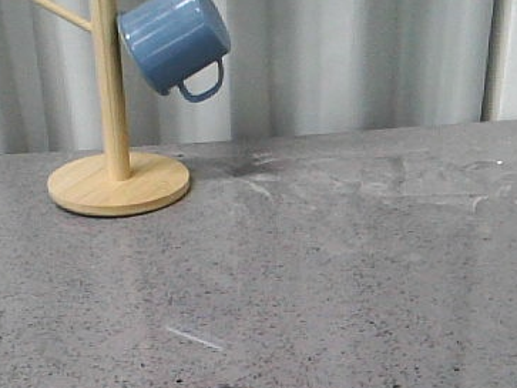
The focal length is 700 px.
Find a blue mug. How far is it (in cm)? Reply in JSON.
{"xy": [175, 36], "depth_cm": 54.0}
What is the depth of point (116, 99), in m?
0.589
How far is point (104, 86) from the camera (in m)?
0.584
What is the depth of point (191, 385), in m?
0.375
